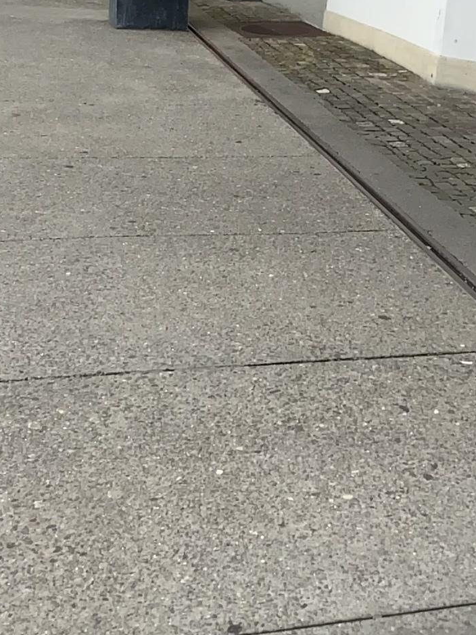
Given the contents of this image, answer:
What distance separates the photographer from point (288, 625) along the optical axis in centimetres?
214

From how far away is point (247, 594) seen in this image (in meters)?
2.22

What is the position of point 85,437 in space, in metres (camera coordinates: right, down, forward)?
(-0.38, 0.30, 2.76)

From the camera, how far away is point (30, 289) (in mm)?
3582

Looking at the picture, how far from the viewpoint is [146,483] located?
8.47 ft

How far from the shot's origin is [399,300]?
365 centimetres

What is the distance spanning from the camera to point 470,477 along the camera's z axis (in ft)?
8.68

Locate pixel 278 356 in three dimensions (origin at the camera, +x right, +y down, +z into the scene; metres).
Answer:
(0.12, 0.11, 3.23)

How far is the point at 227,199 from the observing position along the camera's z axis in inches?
179

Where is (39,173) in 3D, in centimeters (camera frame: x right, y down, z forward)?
(-86, -63, 471)

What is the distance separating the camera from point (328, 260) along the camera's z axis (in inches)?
156

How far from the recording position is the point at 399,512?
2498mm
